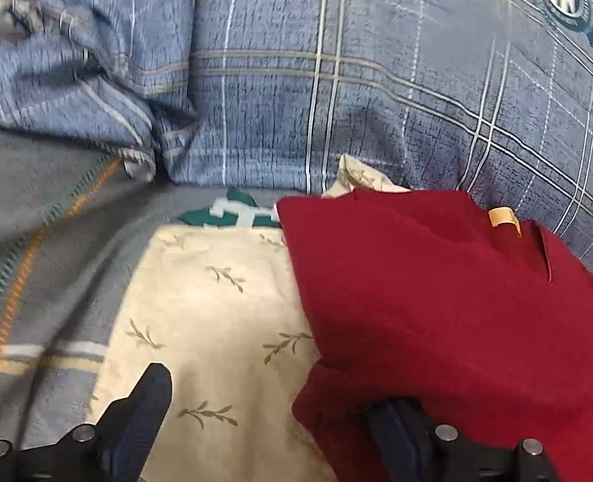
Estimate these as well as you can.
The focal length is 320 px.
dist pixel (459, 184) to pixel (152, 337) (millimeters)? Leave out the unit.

275

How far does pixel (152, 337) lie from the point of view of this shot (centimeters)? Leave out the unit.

14.4

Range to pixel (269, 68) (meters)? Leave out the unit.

0.229

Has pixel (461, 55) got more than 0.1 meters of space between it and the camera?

yes

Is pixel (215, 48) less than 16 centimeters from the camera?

no

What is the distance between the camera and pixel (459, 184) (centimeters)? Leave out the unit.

26.9

